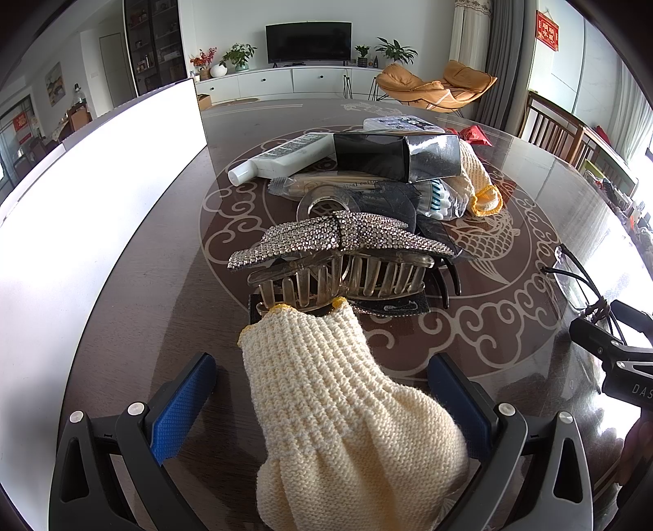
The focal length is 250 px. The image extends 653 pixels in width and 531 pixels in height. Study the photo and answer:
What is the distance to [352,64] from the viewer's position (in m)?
2.18

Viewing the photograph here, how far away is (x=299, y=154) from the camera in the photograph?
0.19 meters

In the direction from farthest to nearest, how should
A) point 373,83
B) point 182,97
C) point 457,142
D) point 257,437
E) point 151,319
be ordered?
point 373,83
point 182,97
point 457,142
point 151,319
point 257,437

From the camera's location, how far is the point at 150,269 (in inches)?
5.78

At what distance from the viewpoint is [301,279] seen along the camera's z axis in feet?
0.34

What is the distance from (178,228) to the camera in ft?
0.56

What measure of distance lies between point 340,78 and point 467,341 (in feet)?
10.45

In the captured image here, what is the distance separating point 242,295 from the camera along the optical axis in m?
0.14

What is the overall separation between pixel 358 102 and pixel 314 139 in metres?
0.29

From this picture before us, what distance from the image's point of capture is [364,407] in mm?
63

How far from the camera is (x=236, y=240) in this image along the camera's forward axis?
0.532ft

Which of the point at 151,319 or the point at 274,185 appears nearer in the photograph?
the point at 151,319

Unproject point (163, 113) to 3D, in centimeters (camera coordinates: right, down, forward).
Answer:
(-16.6, -16.7, 17.3)

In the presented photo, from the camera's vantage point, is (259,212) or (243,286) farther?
(259,212)

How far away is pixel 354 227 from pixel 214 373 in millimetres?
94

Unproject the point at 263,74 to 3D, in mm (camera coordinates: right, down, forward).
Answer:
(-744, -2462, 2227)

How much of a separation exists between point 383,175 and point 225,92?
346.0 cm

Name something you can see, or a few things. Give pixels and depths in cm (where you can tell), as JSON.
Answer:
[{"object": "cream knitted sock", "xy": [343, 409], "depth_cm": 6.3}, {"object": "tall white wall", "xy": [82, 196]}, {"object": "worktop", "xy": [155, 294], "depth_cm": 13.4}, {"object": "tape roll", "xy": [323, 202]}, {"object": "white bottle", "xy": [282, 157], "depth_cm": 18.7}, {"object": "black box", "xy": [392, 155], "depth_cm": 15.4}]
